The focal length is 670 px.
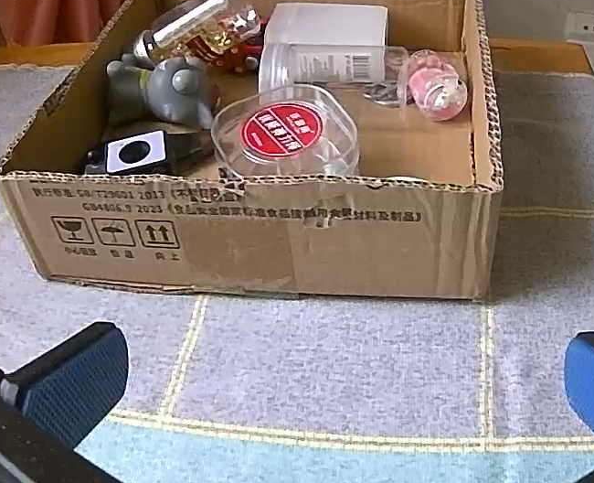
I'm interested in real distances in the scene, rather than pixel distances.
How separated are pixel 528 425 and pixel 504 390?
2.2 centimetres

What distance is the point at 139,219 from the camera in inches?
12.91

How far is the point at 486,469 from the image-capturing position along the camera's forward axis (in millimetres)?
280

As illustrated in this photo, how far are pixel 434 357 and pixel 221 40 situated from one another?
25.4 cm

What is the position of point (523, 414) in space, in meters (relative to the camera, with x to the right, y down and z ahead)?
(0.103, 0.082, 0.297)

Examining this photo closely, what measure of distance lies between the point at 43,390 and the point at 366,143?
1.117 ft

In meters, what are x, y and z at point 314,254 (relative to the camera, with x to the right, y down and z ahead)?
(0.008, 0.006, 0.328)

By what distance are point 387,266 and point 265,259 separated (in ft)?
0.196

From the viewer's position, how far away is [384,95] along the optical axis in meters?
0.452

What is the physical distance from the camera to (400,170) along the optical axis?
398mm

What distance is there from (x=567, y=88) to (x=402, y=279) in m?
0.249

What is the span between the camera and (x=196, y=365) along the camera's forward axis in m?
0.333

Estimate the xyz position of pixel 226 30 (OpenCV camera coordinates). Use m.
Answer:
(-0.049, -0.140, 0.442)

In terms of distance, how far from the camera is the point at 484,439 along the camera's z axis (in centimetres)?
29.1

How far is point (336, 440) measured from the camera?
0.299 m

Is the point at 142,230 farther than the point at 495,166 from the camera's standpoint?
Yes

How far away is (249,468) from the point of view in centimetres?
29.1

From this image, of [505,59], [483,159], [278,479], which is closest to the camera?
[278,479]

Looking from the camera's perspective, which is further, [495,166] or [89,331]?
[495,166]

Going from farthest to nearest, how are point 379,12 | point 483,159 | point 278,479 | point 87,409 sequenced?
point 379,12, point 483,159, point 278,479, point 87,409

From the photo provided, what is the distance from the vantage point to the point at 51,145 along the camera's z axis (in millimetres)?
376

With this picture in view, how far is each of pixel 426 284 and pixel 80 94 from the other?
241mm
